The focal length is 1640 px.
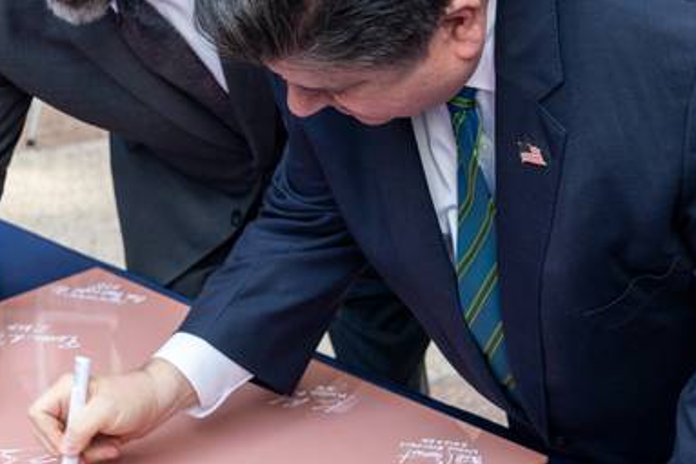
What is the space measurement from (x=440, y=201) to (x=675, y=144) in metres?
0.32

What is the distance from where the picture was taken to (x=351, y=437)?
1752 mm

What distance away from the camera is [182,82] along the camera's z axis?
86.3 inches

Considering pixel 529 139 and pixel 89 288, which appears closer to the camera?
pixel 529 139

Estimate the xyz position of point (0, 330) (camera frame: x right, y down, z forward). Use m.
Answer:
(-0.43, 0.12, 2.02)

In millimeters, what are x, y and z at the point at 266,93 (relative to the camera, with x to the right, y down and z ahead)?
(-109, -185, 2193)

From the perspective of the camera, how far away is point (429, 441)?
1739 millimetres

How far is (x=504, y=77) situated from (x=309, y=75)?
184 mm

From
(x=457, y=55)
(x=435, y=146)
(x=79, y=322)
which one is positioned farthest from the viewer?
(x=79, y=322)

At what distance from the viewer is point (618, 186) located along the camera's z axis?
140 centimetres

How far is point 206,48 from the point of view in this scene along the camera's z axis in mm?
2184

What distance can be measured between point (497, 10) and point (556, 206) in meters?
0.18

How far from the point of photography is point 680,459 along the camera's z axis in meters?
1.41

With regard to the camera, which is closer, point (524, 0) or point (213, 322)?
point (524, 0)

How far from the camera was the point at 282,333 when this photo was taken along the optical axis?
5.88 ft

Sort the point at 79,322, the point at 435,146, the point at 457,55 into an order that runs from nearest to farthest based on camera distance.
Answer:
the point at 457,55 → the point at 435,146 → the point at 79,322

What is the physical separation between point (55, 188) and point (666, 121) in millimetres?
3108

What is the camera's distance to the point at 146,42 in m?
2.15

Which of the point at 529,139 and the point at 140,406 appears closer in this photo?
the point at 529,139

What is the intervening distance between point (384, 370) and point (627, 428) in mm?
1008

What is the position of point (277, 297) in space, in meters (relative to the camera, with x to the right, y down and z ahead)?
(-0.08, 0.07, 1.79)

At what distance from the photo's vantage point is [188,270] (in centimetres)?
245

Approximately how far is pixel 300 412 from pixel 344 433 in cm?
8
